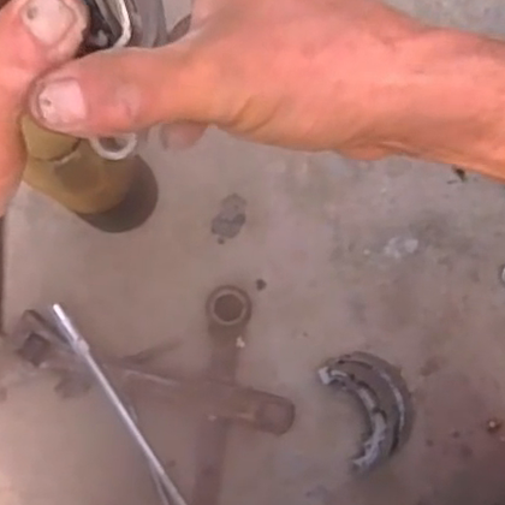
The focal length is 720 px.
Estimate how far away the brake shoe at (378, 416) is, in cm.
64.8
